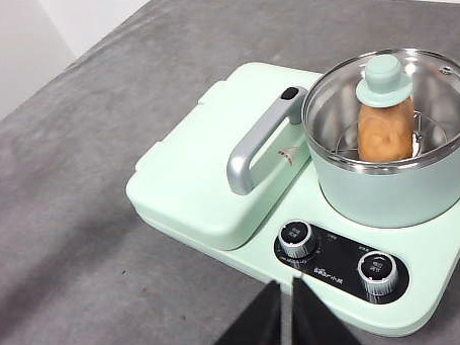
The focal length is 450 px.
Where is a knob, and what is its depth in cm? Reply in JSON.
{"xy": [375, 267], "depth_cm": 39.0}
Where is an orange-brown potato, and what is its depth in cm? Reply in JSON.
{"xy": [384, 128], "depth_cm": 40.3}
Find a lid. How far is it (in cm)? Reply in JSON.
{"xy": [384, 86], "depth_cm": 38.7}
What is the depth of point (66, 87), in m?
0.868
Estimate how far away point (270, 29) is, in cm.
83.0
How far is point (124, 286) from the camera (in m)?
0.532
